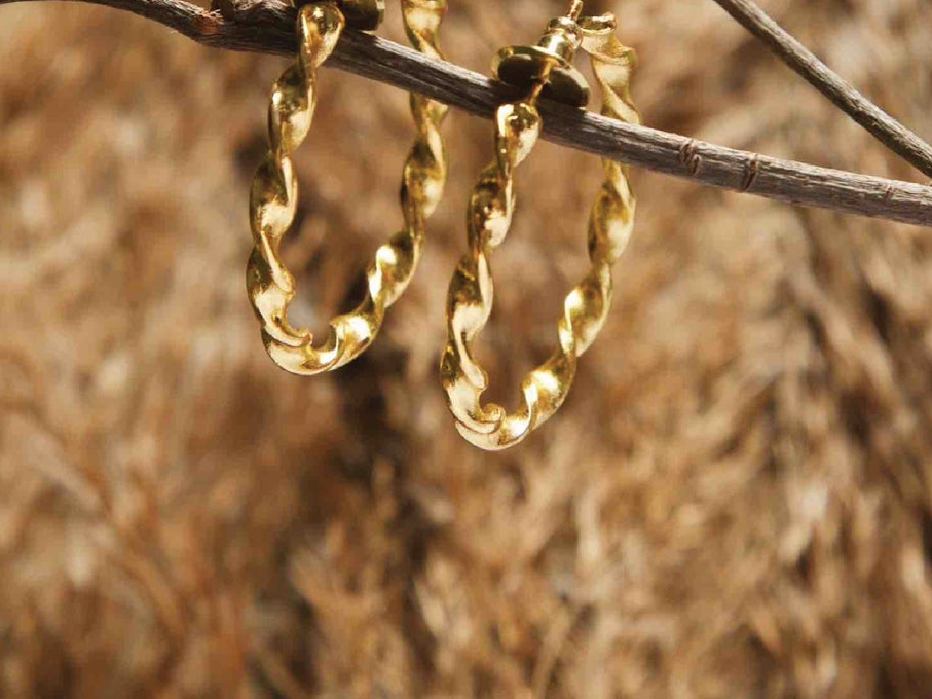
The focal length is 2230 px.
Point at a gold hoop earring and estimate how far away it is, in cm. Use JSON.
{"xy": [496, 225], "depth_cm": 17.0}
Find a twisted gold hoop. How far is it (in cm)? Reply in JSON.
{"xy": [292, 123], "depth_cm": 16.6}
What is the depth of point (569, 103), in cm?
17.2
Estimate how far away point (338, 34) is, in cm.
16.6
